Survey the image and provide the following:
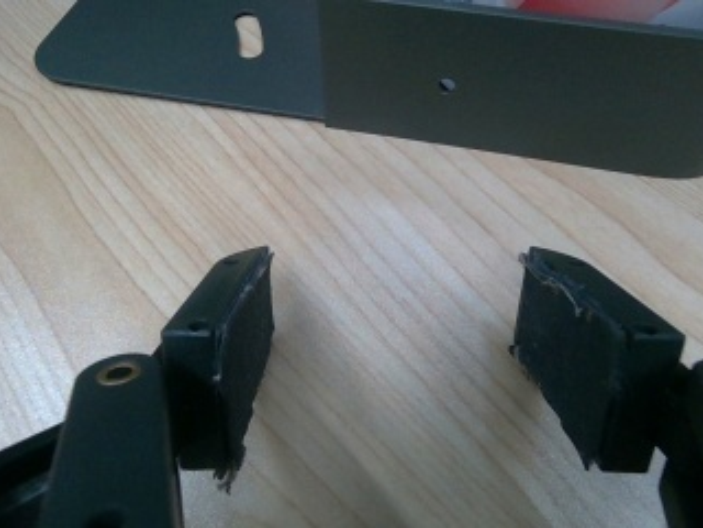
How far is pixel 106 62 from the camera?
15.5 centimetres

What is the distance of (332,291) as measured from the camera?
115 millimetres

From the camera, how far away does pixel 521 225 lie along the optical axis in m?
0.124

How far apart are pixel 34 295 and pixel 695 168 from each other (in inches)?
6.82

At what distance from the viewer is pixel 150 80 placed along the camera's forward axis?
0.150 metres

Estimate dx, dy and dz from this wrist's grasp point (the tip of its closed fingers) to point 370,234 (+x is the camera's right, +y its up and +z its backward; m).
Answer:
(-0.003, 0.014, -0.010)

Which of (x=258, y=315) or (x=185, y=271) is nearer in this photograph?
(x=258, y=315)

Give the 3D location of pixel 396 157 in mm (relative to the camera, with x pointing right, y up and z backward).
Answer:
(13, 30, -136)

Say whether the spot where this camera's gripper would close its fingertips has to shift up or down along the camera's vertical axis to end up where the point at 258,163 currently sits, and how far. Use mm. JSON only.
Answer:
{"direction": "up", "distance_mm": 35}

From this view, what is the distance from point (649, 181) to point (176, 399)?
131 millimetres

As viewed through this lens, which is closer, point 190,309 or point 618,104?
point 190,309

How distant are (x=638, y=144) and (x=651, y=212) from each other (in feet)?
0.060

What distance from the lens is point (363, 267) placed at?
0.386 ft

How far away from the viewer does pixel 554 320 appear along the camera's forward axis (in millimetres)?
77

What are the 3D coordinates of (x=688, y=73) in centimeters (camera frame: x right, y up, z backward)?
(7.4, 4.2, -10.5)

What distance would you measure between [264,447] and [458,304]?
0.053 metres

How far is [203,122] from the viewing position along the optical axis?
143 mm

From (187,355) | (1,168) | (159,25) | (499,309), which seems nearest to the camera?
(187,355)

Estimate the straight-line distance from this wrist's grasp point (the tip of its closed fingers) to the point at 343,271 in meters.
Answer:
0.012

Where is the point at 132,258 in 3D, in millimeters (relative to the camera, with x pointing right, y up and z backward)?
(-55, 1, -119)

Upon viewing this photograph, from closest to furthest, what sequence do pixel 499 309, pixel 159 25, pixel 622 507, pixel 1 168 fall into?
pixel 622 507
pixel 499 309
pixel 1 168
pixel 159 25

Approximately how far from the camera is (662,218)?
125mm

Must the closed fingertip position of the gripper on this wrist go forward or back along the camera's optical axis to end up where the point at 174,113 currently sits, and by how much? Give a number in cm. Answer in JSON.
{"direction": "forward", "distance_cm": 3.2}

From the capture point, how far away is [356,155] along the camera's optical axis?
136 mm

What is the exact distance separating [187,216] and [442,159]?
72 millimetres

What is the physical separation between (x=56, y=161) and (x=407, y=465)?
4.93 inches

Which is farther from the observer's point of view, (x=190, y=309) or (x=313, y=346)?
(x=313, y=346)
